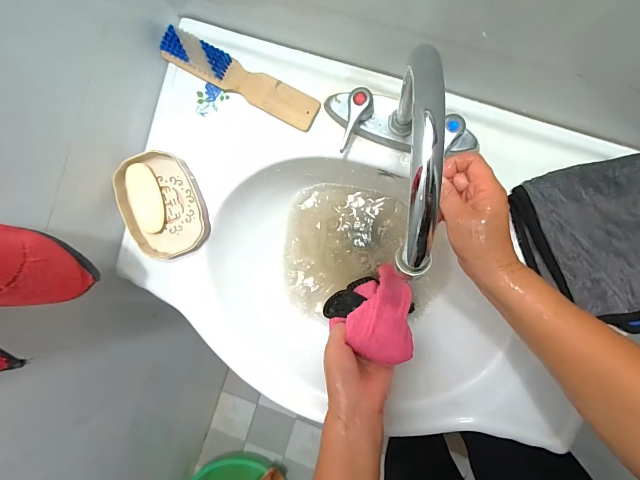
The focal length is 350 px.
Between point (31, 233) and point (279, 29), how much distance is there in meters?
0.351

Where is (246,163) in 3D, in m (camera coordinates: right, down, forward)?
(-0.097, -0.101, 0.460)

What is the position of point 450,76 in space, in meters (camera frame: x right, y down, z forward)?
(0.147, -0.183, 0.390)

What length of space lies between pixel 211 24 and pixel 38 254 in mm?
333

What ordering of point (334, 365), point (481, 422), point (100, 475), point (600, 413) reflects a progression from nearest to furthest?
point (600, 413) < point (334, 365) < point (481, 422) < point (100, 475)

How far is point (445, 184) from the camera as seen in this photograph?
350mm

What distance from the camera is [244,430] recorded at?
126.6cm

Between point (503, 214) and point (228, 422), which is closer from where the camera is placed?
point (503, 214)

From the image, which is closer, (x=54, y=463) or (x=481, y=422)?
(x=481, y=422)

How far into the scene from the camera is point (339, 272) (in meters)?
0.516

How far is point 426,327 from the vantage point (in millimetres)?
497

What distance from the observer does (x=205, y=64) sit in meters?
0.421

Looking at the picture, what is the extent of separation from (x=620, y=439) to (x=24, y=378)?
26.28 inches

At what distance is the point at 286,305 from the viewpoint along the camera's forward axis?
0.517 metres

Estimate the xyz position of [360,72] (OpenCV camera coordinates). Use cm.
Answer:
(4.7, -19.6, 40.8)

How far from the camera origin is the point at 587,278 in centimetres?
36.7

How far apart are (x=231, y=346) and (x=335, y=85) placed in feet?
1.192

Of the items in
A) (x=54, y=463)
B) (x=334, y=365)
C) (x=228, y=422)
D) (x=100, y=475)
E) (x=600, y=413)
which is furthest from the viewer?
(x=228, y=422)

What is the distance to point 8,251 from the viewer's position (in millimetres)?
262

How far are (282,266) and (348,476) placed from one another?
11.13 inches

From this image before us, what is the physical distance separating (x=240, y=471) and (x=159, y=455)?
39.0 centimetres

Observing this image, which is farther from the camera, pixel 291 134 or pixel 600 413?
pixel 291 134

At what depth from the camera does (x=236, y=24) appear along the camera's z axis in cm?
43.8
